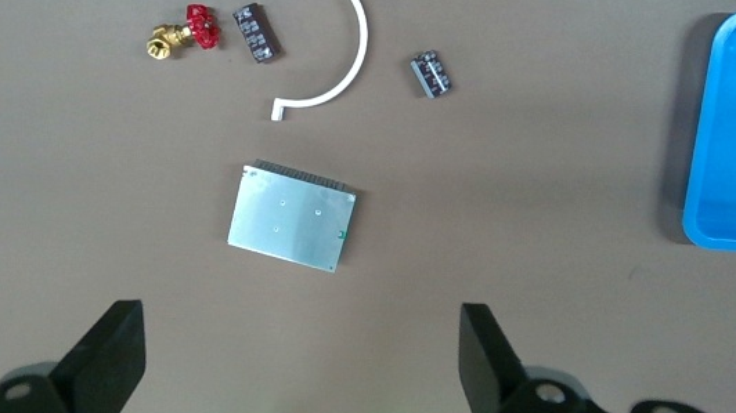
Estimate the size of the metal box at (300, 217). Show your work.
Actual size: about 12.9 cm
Edge pixels: (237, 200), (347, 230)
Size in the image = sqrt((347 - 237)^2 + (230 - 200)^2) = 114 px
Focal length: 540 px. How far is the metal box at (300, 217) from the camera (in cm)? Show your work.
Distance = focal length * actual size / size in the image = 540 * 12.9 / 114 = 61.1 cm
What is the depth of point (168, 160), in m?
0.65
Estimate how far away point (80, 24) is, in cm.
62.5
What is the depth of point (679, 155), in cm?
60.8
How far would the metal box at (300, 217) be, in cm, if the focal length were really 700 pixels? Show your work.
Distance = focal length * actual size / size in the image = 700 * 12.9 / 114 = 79.2 cm
